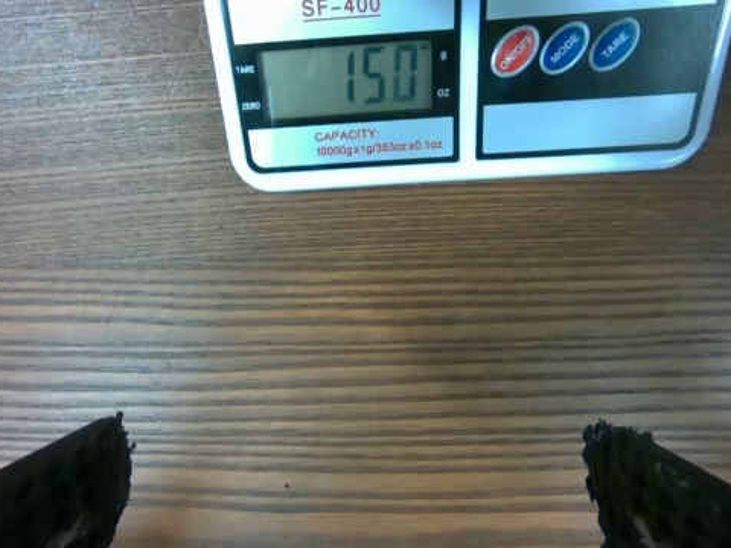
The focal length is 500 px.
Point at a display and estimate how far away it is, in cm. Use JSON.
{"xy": [366, 78], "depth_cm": 14.9}
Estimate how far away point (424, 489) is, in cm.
21.9
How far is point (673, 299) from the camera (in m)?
0.189
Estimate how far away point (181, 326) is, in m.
0.197
